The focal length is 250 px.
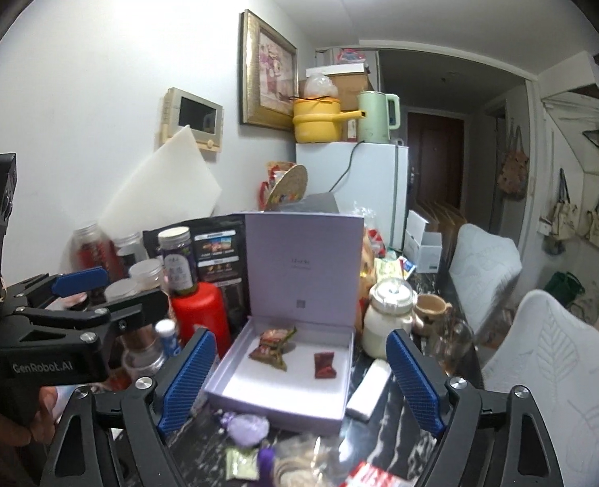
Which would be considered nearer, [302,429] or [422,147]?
[302,429]

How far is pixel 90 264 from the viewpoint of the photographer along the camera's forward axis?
33.8cm

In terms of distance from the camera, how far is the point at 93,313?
0.09 metres

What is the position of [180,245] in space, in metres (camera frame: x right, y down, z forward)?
(-0.200, 0.002, 0.386)

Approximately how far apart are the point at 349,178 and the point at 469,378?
90.4 cm

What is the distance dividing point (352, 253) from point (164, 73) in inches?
25.17

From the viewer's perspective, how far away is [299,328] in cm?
50.1

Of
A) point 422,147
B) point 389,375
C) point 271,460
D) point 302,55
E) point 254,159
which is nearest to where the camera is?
point 271,460

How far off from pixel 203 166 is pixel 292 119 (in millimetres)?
622

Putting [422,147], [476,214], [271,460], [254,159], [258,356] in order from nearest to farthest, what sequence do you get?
[271,460] < [258,356] < [254,159] < [476,214] < [422,147]

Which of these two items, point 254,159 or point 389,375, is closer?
point 389,375

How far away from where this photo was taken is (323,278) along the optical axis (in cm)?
46.2

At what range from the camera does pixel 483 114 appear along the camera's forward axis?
2.26m

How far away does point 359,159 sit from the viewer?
1.02 meters

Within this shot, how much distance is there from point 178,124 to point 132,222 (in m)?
0.27

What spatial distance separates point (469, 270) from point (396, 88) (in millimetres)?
2702

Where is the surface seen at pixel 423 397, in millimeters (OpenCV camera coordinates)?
(52, 63, 79)

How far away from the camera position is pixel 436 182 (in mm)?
3358

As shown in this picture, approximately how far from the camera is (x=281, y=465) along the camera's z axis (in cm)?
22.4

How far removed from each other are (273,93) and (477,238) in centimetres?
97.7

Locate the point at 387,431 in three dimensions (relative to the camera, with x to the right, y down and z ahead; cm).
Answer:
(14.0, 29.4, 29.2)

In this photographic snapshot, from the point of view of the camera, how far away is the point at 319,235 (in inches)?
17.44

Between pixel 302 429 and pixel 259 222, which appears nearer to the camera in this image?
pixel 302 429
